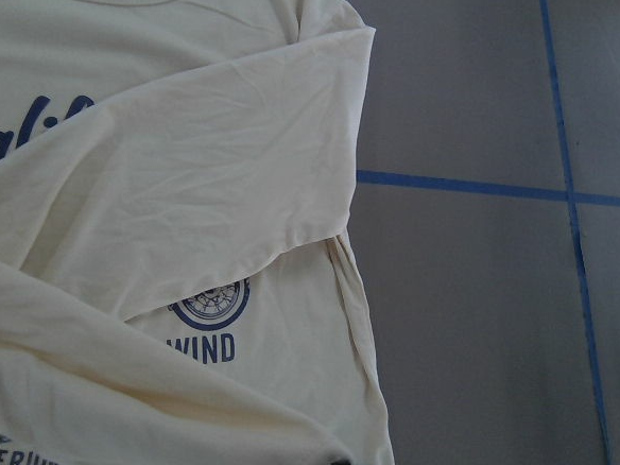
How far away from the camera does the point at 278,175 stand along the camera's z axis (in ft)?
1.087

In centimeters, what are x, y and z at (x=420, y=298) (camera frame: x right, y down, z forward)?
(8.4, 5.1, 37.5)

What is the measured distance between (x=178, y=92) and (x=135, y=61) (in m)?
0.034

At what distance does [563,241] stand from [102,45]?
411 millimetres

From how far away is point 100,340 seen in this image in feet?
0.837

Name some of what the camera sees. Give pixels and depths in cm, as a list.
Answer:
- sleeve [159,388]: 25.8 cm

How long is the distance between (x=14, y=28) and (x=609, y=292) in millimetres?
524

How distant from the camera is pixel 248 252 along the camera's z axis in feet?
1.030

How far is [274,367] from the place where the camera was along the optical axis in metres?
0.309

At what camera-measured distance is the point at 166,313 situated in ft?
0.962

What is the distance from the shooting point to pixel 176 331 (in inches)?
11.55

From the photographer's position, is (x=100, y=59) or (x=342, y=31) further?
(x=342, y=31)

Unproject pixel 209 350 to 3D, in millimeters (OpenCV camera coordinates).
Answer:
(-60, 71, 299)

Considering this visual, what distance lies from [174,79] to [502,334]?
316 millimetres

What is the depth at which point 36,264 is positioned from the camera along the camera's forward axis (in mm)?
266

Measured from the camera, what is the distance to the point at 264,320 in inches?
12.52

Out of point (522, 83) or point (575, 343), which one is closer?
point (575, 343)

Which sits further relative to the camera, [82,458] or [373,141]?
[373,141]
